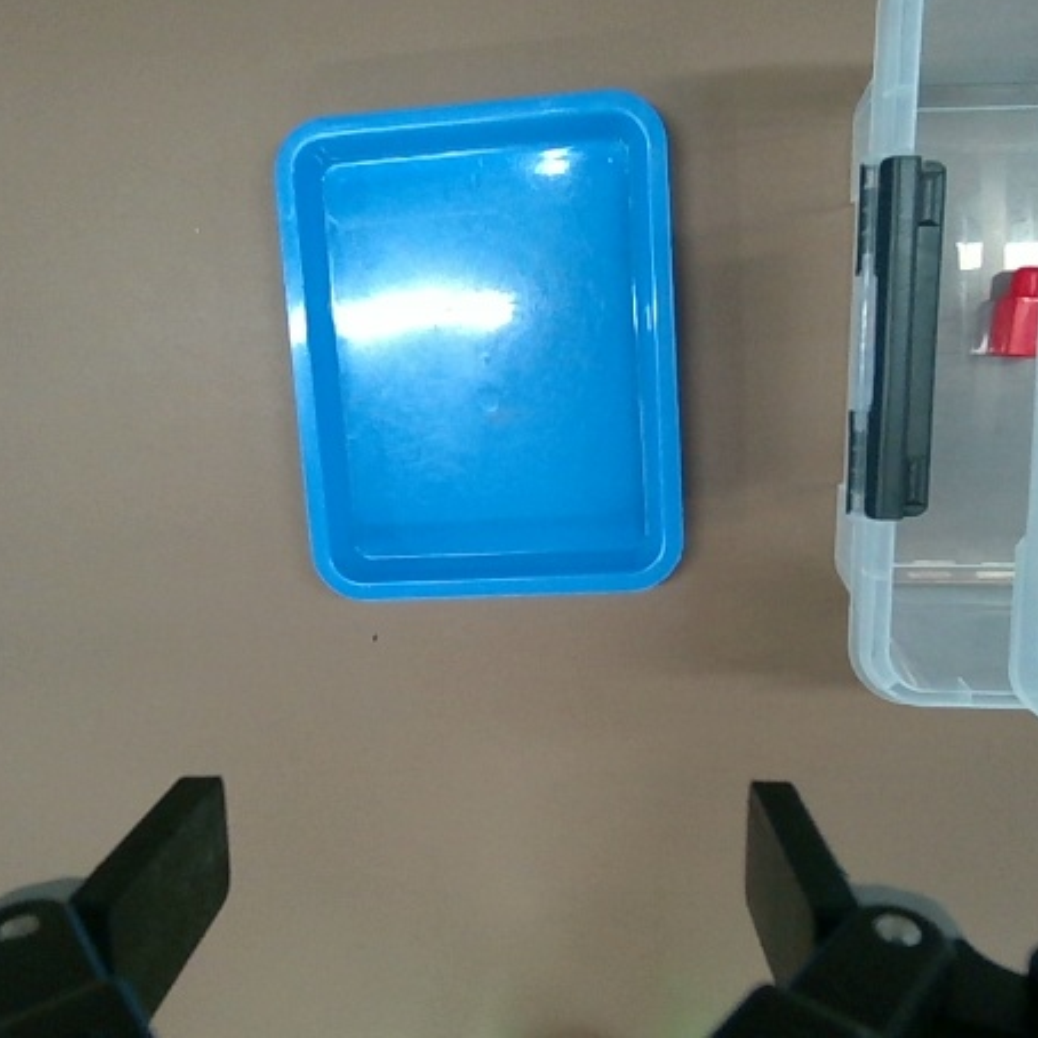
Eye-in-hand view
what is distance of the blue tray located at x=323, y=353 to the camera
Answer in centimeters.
Its depth is about 63.1 cm.

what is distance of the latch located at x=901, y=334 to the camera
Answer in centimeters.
Its depth is about 43.9 cm.

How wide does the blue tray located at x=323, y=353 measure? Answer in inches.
Just about 10.5 in.

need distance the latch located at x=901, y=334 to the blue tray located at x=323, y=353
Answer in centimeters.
Around 38.6 cm, point to point.

